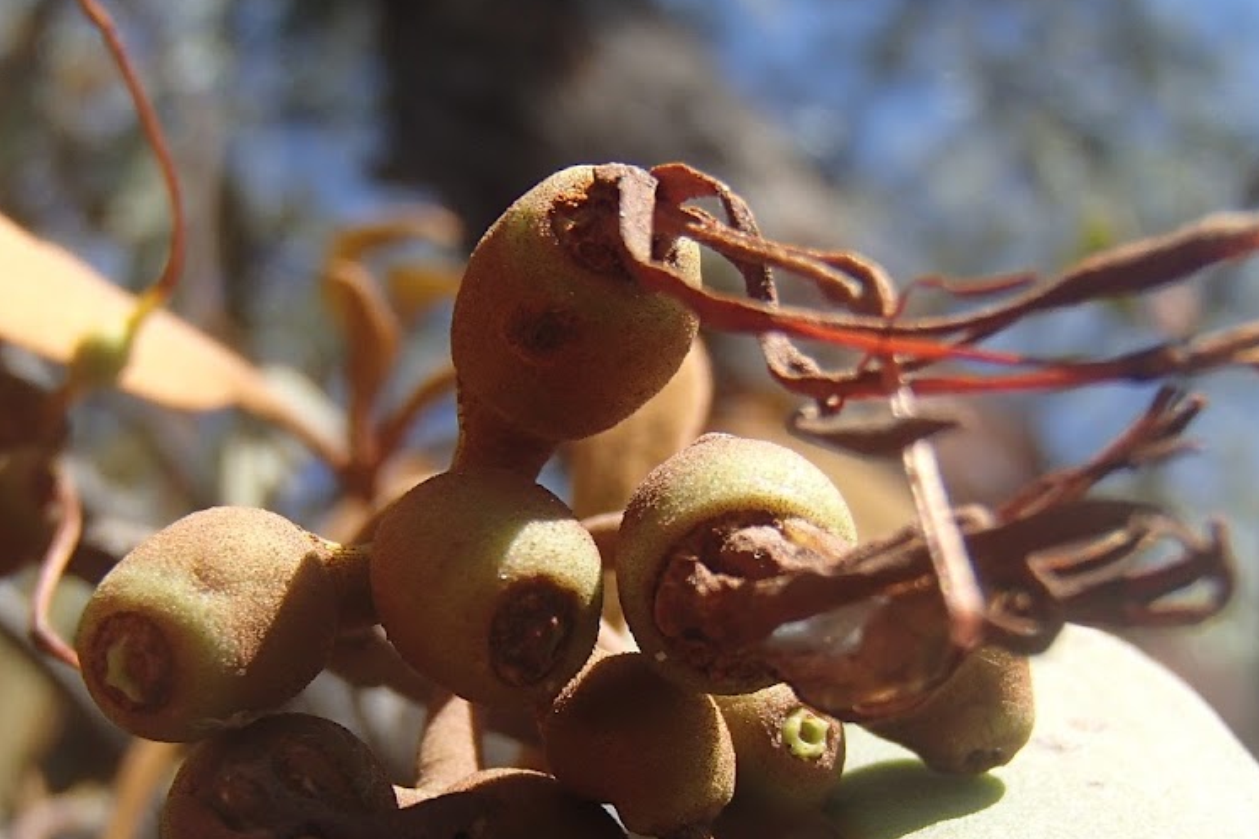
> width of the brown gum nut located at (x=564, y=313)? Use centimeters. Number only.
0.9
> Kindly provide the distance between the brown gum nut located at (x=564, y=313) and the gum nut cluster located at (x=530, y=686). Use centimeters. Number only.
1.4
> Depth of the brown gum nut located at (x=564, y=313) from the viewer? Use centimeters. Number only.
9.8
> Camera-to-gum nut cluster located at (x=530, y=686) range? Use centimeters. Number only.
9.6
